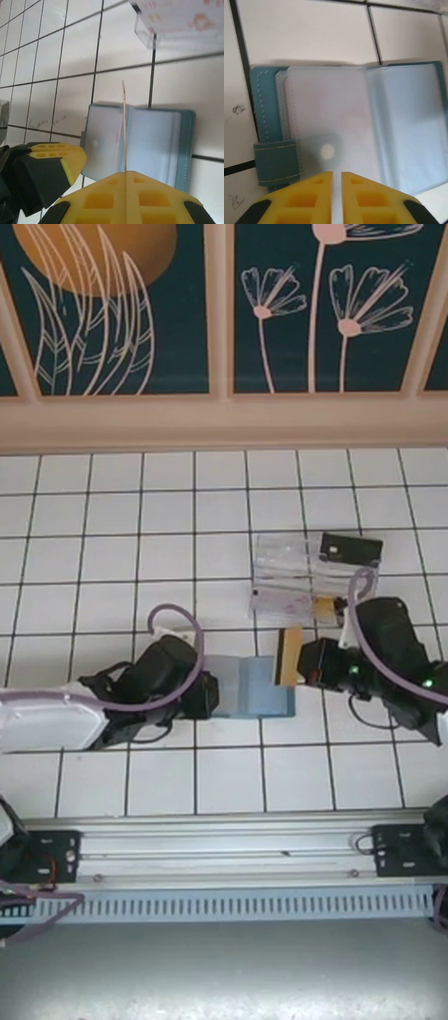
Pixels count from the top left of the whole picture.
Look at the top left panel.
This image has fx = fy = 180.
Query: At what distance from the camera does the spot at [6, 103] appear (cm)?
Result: 20.0 centimeters
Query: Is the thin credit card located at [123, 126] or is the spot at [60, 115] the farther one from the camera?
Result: the spot at [60, 115]
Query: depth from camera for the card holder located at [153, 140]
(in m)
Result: 0.190 meters
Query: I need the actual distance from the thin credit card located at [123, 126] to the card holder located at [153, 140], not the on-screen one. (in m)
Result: 0.040 meters
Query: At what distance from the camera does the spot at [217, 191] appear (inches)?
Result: 6.2 inches
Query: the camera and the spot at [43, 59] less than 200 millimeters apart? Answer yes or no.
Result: no
